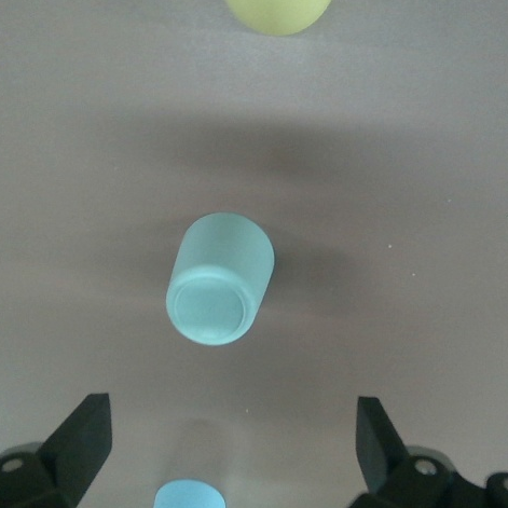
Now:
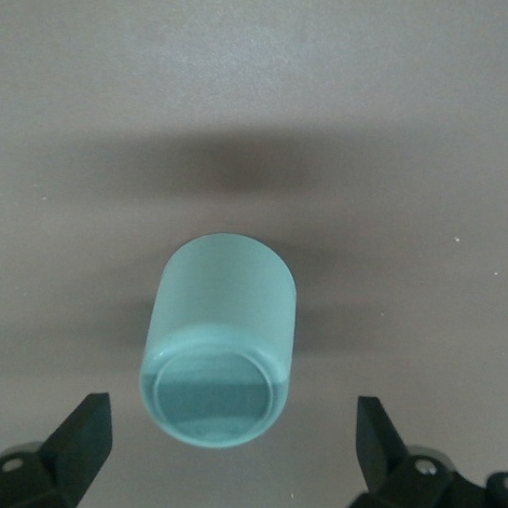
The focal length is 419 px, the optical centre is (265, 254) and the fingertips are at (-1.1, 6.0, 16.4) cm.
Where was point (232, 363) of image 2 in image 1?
[224, 292]
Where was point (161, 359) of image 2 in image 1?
[182, 283]
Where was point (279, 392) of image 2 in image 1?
[250, 314]
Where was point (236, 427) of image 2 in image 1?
[220, 333]
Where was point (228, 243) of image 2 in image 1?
[234, 220]
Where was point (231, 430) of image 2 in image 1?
[217, 334]
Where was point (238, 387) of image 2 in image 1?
[226, 308]
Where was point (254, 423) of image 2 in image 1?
[232, 332]
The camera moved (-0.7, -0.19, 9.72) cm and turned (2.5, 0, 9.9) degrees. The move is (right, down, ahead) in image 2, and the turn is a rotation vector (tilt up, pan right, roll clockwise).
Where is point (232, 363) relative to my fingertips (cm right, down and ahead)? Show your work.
Match in image 1: (224, 292)
Lens distortion: small
Corrected for the turn = (224, 292) rotated by (-2.5, 0, -9.9) degrees = (233, 317)
Disparity in y = 317 − 363 = -46 px
Pixels from centre = 317 − 254 = 63 px
Depth = (focal length × move down − pixels from centre × move ahead) / disparity = (419 × (-0.19) − 63 × 9.72) / (-46) = (-79.61 − 612.36) / (-46) = -691.97 / (-46) = 15.0 cm
Right of the camera = (x − centre x) × depth / focal length = (232 − 265) × 15.0 / 419 = -1.2 cm
Down from the camera = (y − centre y) × depth / focal length = (363 − 254) × 15.0 / 419 = 3.9 cm
Offset = (right, down, depth) − fingertips = (-1.2, 3.9, 15.0) − (-1.1, 6.0, 16.4) = (-0.1, -2.1, -1.4) cm
Between the fingers? no
